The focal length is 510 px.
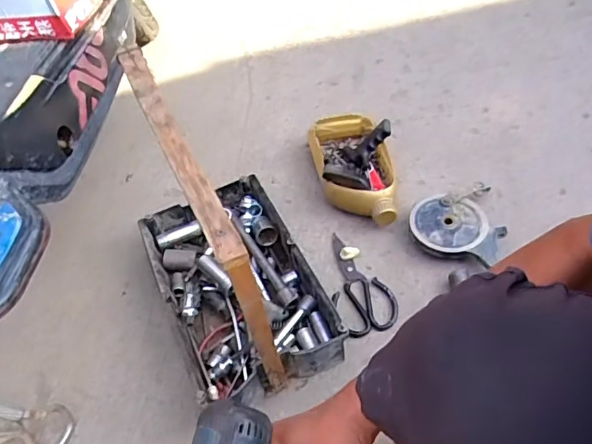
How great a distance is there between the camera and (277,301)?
78.2cm

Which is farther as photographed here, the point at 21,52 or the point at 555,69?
the point at 555,69

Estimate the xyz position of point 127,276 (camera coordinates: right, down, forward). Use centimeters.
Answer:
(-29.3, 9.4, 87.8)

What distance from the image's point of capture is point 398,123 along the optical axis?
0.982m

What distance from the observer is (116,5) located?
0.866 meters

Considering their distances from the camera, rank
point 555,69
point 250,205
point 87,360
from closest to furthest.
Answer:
point 87,360 < point 250,205 < point 555,69

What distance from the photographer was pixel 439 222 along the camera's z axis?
2.660 ft

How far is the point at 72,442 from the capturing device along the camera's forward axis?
70.3cm

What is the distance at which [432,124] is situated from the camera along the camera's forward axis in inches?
38.74

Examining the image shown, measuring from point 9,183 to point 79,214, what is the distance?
336 millimetres

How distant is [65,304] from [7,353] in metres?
0.112

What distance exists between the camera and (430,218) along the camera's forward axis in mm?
817

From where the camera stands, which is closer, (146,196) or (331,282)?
(331,282)

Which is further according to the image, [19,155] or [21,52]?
[21,52]

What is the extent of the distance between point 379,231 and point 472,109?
12.96 inches

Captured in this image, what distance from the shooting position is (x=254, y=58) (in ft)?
3.661

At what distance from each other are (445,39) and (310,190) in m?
0.448

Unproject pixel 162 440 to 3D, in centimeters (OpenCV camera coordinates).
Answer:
(-18.1, 29.7, 68.6)

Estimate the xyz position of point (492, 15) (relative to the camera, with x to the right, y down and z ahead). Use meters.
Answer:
(0.404, -0.423, 1.035)

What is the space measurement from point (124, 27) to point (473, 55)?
2.228 feet

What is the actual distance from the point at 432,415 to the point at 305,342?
52.1 cm

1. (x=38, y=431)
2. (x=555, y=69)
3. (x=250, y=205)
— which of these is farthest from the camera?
(x=555, y=69)

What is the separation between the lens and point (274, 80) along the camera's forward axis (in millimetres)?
1092
